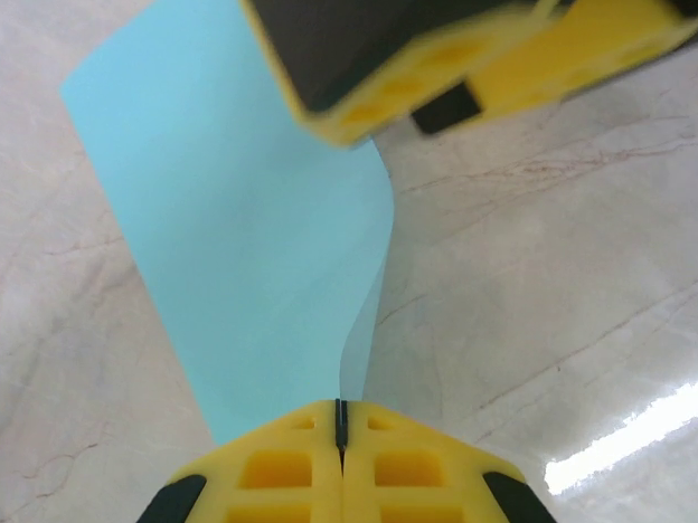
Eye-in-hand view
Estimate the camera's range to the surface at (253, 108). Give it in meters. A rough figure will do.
0.16
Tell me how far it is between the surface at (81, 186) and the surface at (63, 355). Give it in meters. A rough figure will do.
0.07
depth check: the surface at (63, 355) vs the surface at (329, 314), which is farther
surface at (63, 355)
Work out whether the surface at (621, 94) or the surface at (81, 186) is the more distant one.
surface at (81, 186)
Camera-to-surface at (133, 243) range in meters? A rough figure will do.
0.16
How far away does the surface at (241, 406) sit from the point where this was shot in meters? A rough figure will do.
0.15
